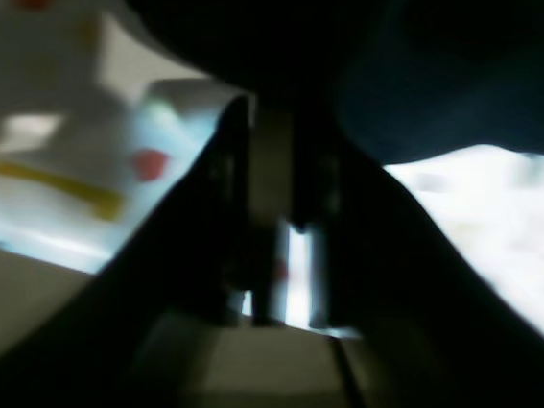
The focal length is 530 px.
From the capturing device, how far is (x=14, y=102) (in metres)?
0.109

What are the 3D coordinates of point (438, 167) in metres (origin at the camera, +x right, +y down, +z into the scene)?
(0.048, -0.010, 0.148)

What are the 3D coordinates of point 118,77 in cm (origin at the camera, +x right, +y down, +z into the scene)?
(-3.2, -2.7, 11.1)

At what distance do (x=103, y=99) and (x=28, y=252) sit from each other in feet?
0.147

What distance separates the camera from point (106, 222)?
0.130 m

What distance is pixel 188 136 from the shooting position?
124 millimetres

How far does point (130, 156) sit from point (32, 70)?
2.8 cm

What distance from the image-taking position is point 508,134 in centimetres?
14.5

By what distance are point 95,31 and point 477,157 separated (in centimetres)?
10.7

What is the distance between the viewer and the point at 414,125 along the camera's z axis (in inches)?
5.29

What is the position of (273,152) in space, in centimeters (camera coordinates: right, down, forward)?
(0.0, -1.0, 9.7)

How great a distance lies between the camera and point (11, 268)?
13.2cm

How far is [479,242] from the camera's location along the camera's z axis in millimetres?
176

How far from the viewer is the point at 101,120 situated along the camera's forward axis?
0.116 metres

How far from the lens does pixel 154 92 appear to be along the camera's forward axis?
11.4cm
